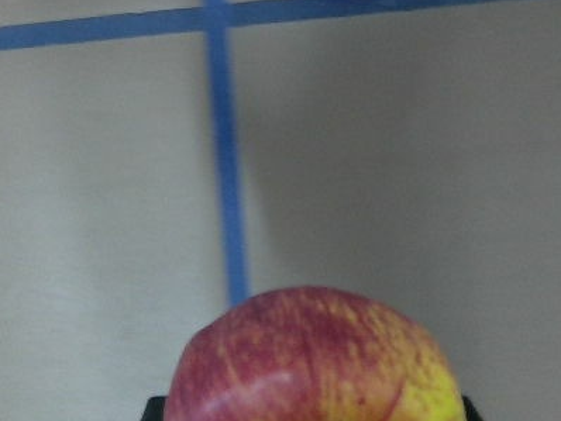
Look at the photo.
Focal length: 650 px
Question: How far does the camera sit from point (54,348)? No need to be exact.
Answer: 30 centimeters

Question: Calculate the distance from point (133,235) to point (123,78). No need to be exact.
Answer: 7 centimeters

Question: Point (341,318) closer than point (126,306)? True or false?
Answer: true

Question: How far is point (127,373) from me, looking through this camera? No need to be exact.
Answer: 30 centimeters

Question: Tell me the distance between the camera and point (189,189). No need to be exact.
Answer: 29 centimeters

Question: Estimate depth: point (123,78). No need to be exact.
Answer: 27 centimeters

